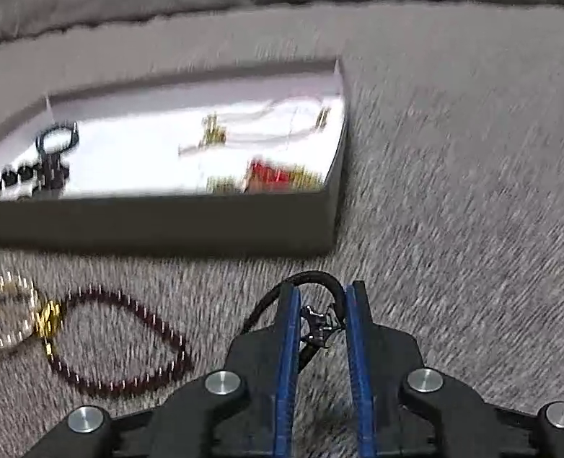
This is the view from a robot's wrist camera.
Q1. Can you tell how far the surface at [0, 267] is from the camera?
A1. 0.219 m

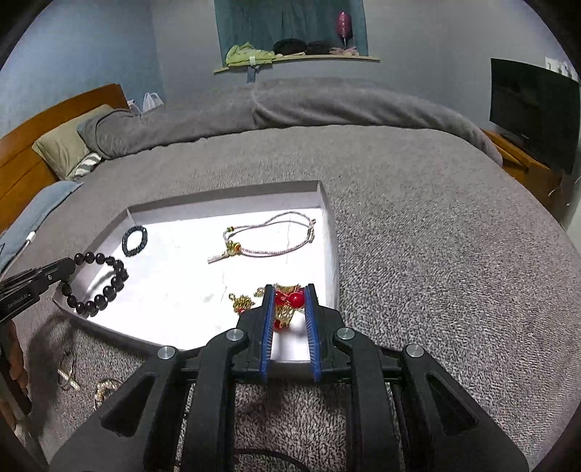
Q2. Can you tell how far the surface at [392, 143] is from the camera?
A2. 0.421 m

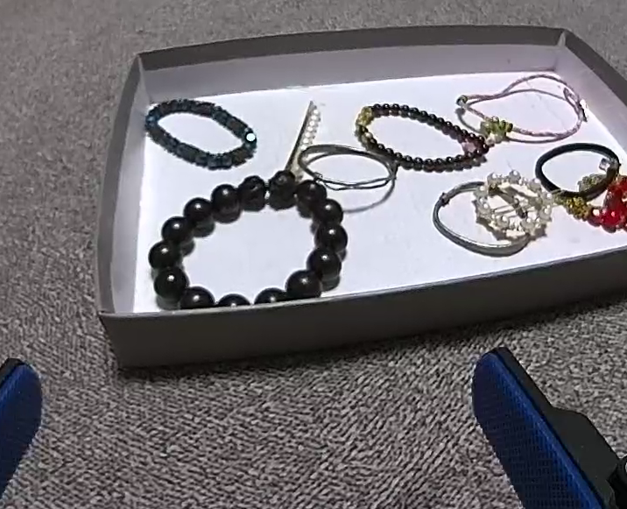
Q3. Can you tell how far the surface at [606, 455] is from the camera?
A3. 0.077 m

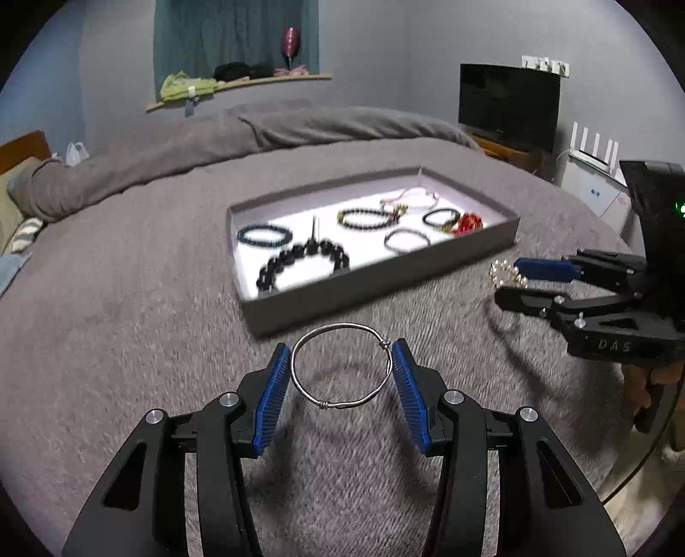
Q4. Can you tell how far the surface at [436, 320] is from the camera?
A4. 0.179 m

